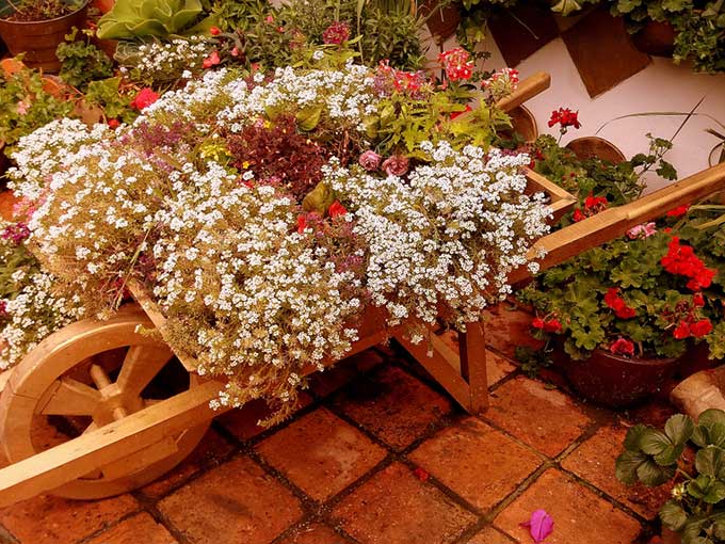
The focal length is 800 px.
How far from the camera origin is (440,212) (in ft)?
6.72

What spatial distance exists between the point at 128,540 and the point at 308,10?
7.15ft

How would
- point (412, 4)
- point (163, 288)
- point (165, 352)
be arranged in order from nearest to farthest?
point (163, 288), point (165, 352), point (412, 4)

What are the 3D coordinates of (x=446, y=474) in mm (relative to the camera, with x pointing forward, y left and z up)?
(2583, -270, -652)

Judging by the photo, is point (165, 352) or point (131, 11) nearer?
point (165, 352)

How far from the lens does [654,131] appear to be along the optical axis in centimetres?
318

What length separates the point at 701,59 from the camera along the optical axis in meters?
2.74

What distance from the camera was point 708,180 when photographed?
2.40 m

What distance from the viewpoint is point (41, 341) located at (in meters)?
2.17

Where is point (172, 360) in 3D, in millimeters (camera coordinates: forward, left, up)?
(2746, 660, -305)

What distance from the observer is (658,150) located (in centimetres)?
316

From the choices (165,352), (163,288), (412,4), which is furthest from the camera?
(412,4)

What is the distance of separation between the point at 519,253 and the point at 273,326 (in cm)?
70

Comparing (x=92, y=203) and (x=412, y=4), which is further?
(x=412, y=4)

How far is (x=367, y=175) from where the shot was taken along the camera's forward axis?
220cm

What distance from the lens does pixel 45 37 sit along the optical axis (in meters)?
4.13

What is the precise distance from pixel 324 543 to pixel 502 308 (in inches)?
53.7

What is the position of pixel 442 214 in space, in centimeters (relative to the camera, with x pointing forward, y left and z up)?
(205, -21, 15)

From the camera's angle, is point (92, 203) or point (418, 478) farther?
point (418, 478)

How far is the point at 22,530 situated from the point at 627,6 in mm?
2625

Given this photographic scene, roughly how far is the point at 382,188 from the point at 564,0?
1328 millimetres

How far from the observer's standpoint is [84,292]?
2072 millimetres

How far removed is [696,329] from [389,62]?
5.17 ft
